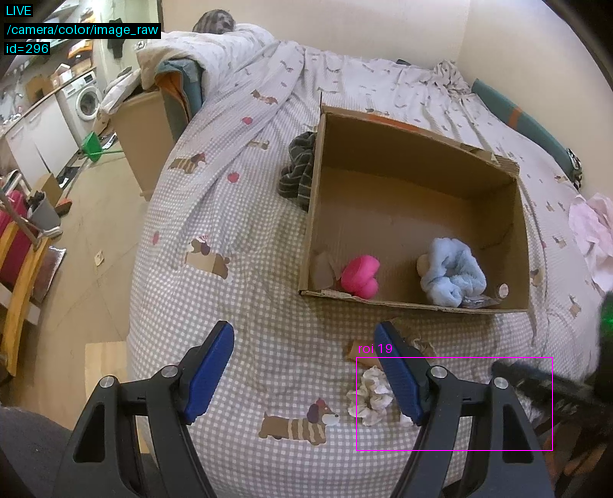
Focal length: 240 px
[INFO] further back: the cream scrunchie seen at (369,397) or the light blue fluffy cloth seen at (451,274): The light blue fluffy cloth
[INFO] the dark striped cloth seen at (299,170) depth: 32.3 cm
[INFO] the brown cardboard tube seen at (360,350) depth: 22.0 cm
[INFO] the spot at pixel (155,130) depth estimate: 58.6 cm
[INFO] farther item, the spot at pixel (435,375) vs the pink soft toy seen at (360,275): The pink soft toy seen at (360,275)
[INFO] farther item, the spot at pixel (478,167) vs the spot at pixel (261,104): The spot at pixel (261,104)
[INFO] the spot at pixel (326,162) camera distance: 29.8 cm
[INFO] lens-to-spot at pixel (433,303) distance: 23.0 cm
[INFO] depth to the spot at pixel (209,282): 25.7 cm
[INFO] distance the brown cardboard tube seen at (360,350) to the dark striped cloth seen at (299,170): 25.1 cm
